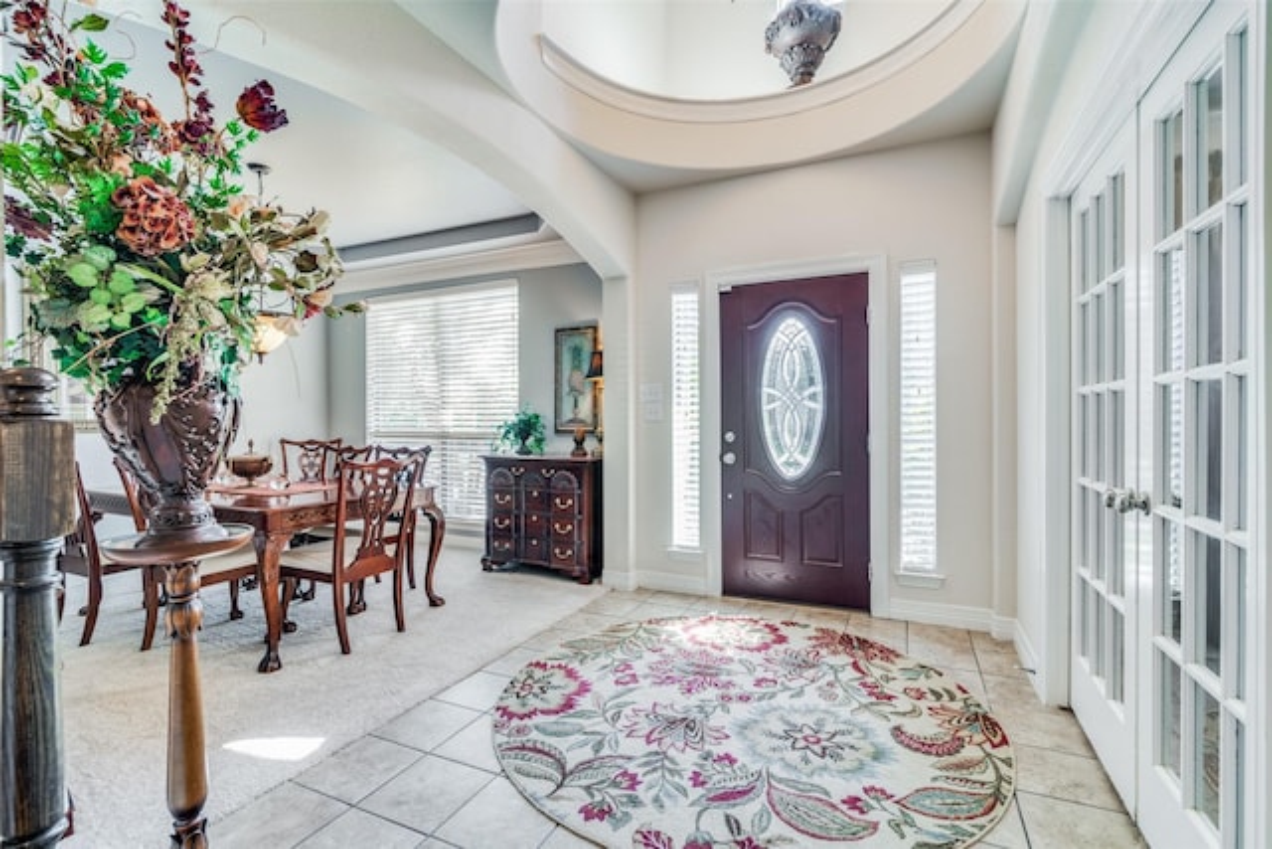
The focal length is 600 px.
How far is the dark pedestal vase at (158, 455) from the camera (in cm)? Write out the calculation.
Opposite edges: (146, 381), (146, 549)
Physical span ≈ 30.1 cm
Apparent span = 549 - 381 = 168 px
Depth = focal length × physical span / apparent span = 600 × 30.1 / 168 = 107.5 cm
